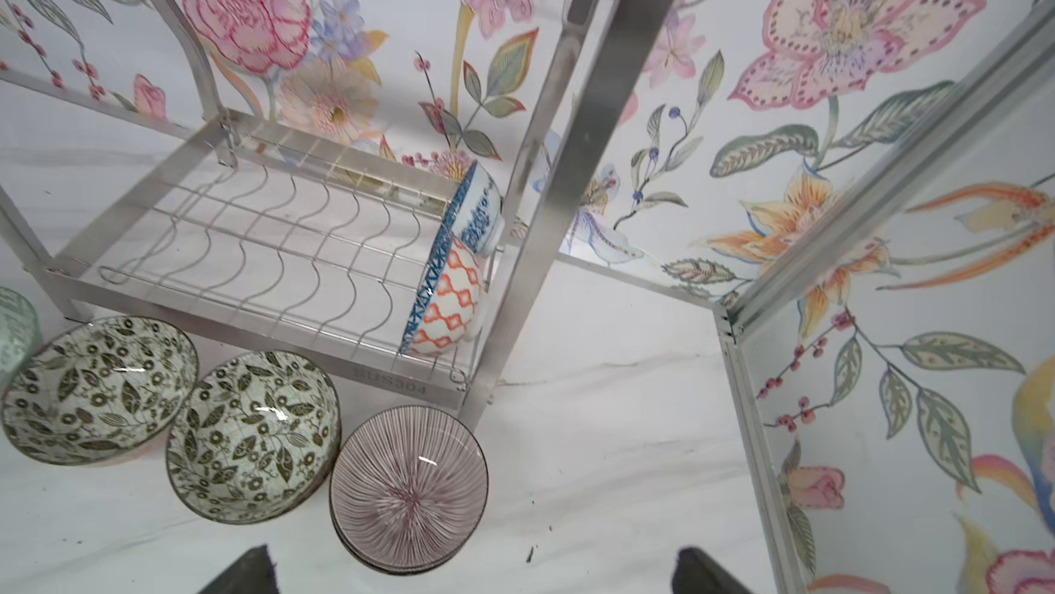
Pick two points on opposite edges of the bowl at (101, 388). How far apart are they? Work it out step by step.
Real size ≈ 10.0 cm
Edge pixels: (72, 330), (128, 452)
Size in the image = √((128 - 72)² + (452 - 330)²) = 134 px
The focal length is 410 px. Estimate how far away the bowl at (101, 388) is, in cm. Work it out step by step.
Depth = focal length · real size / size in the image = 410 · 10.0 / 134 = 30.6 cm
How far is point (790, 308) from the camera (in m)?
0.559
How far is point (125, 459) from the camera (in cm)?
32.8
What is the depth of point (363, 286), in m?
0.482
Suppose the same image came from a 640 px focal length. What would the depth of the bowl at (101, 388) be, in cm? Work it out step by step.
Depth = focal length · real size / size in the image = 640 · 10.0 / 134 = 47.8 cm
